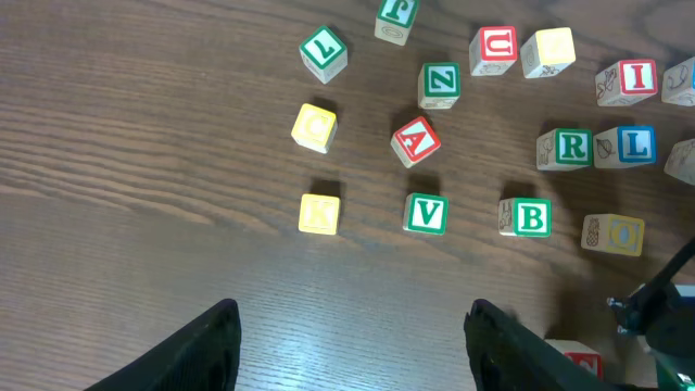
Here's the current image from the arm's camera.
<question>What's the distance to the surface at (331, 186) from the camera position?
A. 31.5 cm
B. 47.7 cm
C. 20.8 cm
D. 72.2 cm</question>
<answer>A</answer>
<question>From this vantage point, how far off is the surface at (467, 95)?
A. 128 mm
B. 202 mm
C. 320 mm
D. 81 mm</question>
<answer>C</answer>
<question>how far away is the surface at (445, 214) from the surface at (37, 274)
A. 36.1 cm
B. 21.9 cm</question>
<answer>A</answer>
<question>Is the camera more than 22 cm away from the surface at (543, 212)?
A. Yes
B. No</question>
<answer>A</answer>
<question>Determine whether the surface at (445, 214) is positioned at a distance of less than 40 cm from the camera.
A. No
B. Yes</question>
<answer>B</answer>
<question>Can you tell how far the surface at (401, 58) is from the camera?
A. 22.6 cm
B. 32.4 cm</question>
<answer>B</answer>
